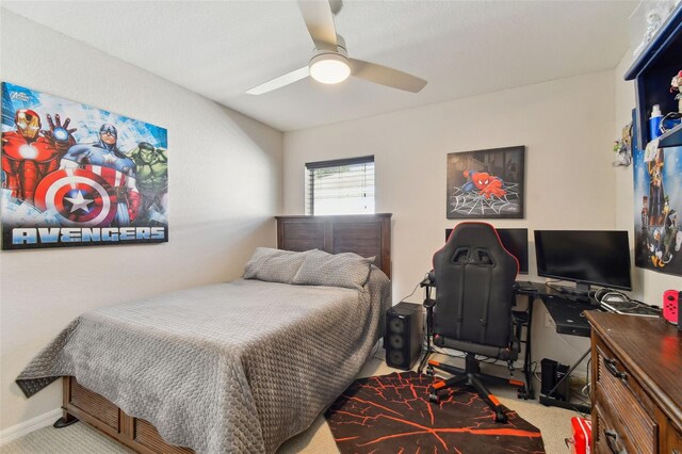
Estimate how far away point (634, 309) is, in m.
1.55
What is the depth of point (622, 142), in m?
2.17
